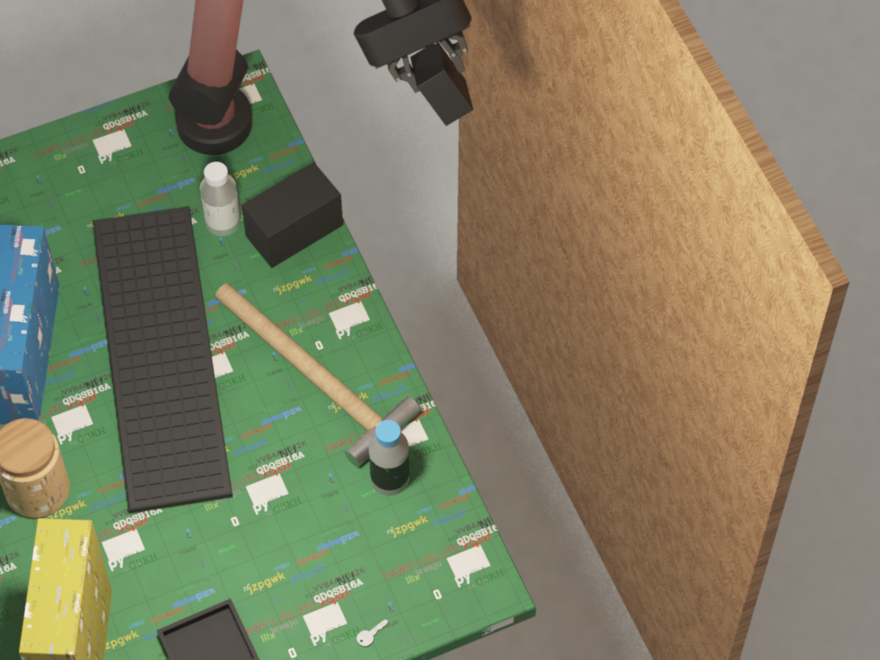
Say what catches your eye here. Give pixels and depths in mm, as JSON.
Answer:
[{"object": "box", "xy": [441, 83], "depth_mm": 2935}]

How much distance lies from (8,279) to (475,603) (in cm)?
70.9

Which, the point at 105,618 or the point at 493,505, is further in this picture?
the point at 493,505

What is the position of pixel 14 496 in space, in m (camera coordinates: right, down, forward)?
(-0.523, 0.204, 2.920)

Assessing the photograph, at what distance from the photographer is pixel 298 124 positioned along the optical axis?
430.1cm

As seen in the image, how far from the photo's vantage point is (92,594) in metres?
2.776

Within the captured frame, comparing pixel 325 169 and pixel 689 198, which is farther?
pixel 325 169

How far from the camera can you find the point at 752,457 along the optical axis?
9.641 feet

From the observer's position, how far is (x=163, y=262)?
10.306 feet

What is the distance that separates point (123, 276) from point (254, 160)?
25.5cm

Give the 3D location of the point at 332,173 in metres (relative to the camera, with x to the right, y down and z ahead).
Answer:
(-0.192, -0.280, 4.248)

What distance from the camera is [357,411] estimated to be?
301.9cm

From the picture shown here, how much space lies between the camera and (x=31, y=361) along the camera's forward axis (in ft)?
9.733

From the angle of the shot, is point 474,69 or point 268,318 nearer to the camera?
point 268,318

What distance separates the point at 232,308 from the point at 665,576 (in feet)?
2.761

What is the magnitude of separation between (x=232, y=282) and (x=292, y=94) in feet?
4.088

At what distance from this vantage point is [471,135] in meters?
3.681

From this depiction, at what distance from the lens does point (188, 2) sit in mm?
4438
